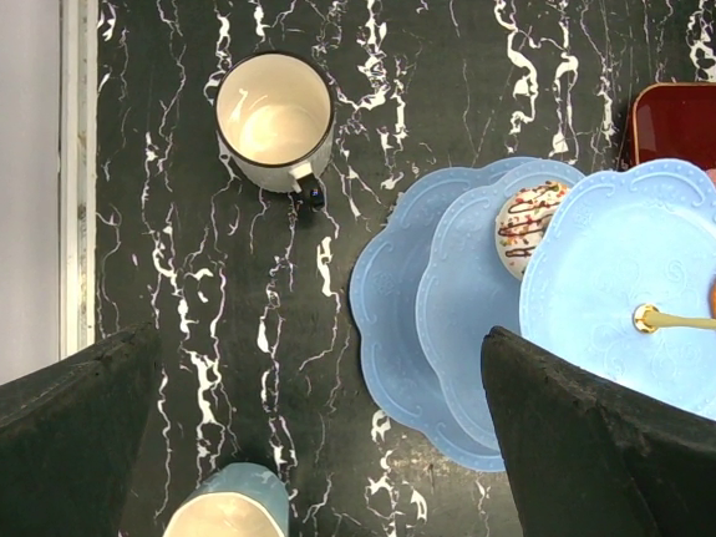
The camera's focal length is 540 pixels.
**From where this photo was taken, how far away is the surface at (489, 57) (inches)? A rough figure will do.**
The camera is 20 in from the surface at (489, 57).

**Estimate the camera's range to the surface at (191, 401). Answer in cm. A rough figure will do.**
The camera is 46 cm from the surface at (191, 401).

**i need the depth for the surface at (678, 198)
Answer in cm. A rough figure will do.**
Roughly 28 cm.

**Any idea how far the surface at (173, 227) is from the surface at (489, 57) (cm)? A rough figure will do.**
roughly 33 cm

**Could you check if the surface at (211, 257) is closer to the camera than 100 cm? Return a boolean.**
True

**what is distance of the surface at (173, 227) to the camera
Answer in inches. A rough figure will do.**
19 in, roughly.

